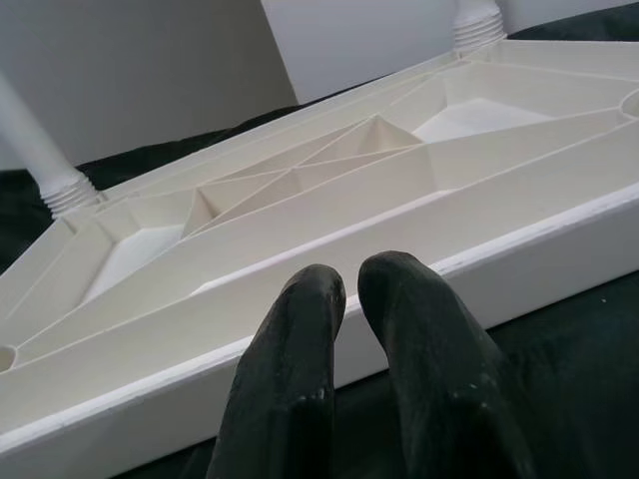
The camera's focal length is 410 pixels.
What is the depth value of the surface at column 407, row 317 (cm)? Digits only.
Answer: 7.3
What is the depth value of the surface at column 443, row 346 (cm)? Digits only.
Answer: 6.3
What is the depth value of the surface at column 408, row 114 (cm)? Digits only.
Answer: 34.5
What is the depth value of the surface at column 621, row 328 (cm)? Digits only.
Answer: 13.8
